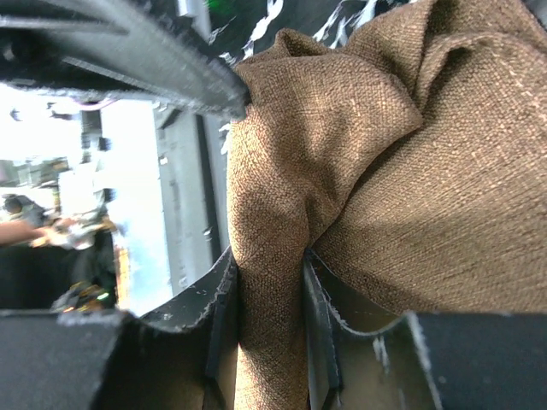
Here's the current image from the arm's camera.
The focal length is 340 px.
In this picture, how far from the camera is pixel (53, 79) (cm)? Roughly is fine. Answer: 11 centimeters
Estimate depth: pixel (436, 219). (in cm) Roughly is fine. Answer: 10 centimeters
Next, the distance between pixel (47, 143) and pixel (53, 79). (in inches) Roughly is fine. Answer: 104 inches
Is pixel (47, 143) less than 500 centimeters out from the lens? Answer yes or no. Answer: Yes
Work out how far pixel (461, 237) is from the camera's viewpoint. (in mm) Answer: 95 millimeters
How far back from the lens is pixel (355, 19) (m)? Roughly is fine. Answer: 0.12 meters
